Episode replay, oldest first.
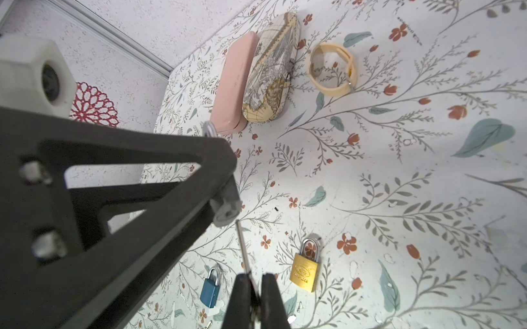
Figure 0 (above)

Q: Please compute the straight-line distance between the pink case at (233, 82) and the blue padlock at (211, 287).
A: Approximately 28.1 cm
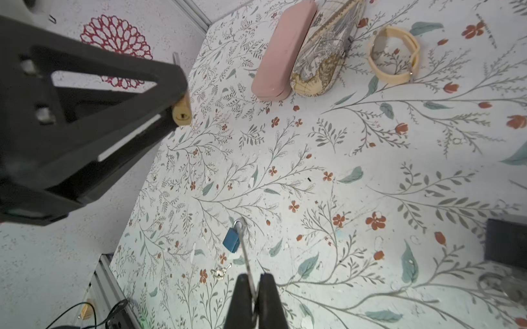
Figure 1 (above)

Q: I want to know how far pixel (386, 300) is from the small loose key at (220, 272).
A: Approximately 21.1 cm
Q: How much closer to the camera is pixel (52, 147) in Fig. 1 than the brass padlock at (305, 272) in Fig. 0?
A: 11.9 cm
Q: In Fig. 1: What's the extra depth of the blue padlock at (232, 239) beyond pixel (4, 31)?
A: Approximately 22.4 cm
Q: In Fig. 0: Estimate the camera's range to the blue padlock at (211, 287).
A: Approximately 27.5 cm
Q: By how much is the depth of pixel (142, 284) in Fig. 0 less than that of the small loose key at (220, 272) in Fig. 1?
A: 21.9 cm
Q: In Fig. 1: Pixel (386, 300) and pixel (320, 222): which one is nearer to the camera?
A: Pixel (386, 300)
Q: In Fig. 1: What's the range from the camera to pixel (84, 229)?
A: Approximately 55.7 cm
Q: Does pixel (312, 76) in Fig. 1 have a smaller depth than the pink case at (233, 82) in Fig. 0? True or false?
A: True
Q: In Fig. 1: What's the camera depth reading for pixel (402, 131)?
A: Approximately 22.9 cm
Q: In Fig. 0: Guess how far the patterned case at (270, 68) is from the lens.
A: Approximately 28.7 cm
